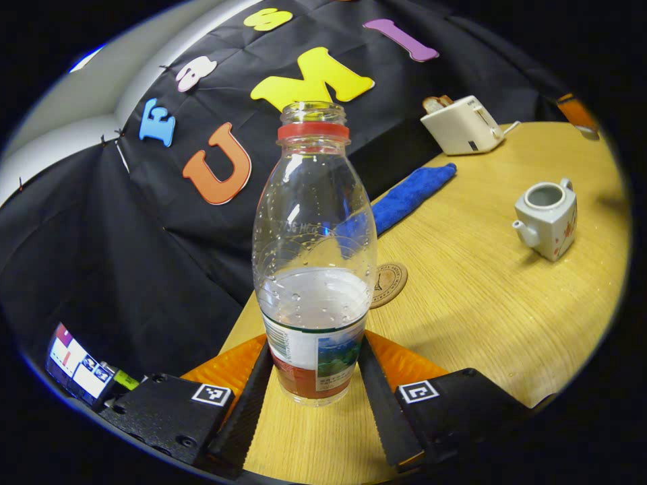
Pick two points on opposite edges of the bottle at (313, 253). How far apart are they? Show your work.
True span: about 5.7 cm
Edges: (252, 253), (376, 253)
Apparent span = 376 - 252 = 124 px
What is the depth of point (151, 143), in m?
0.64
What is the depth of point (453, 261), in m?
0.24
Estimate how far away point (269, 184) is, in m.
0.09
